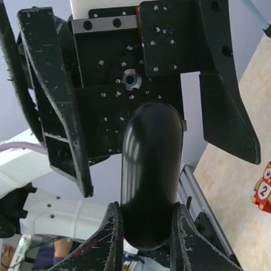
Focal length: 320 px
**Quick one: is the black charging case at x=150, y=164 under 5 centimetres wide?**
yes

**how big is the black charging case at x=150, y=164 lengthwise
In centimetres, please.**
6.1 centimetres

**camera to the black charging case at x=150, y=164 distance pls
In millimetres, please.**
121 millimetres

